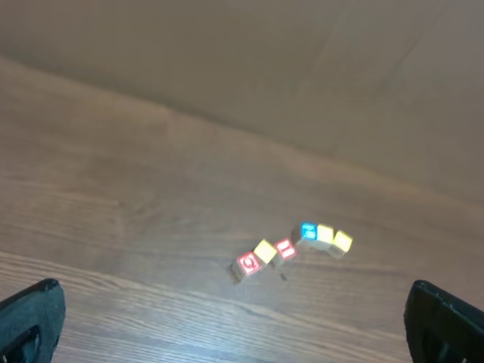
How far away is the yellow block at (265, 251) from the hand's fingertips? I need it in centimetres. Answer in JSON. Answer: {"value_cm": 44.2}
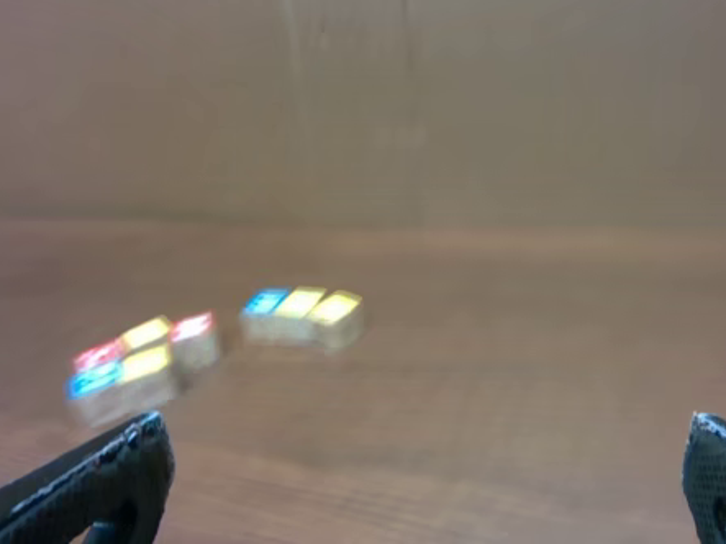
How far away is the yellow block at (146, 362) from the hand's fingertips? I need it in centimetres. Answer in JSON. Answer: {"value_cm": 36.5}
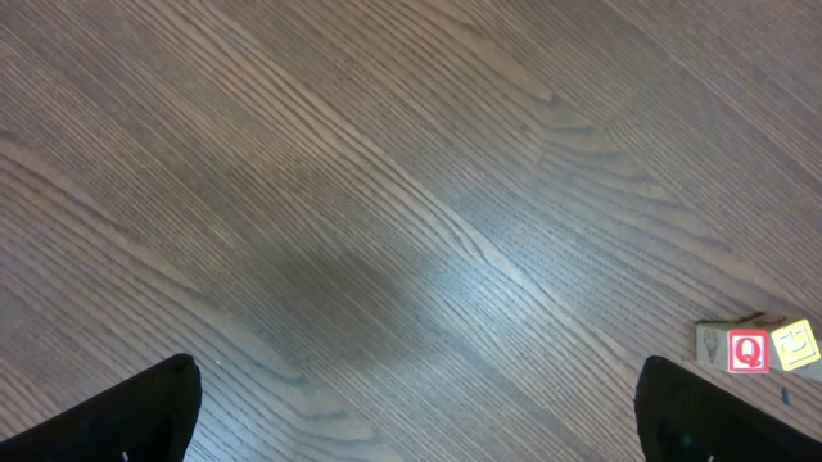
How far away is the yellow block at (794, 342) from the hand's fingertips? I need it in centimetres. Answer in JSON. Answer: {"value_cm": 34.0}
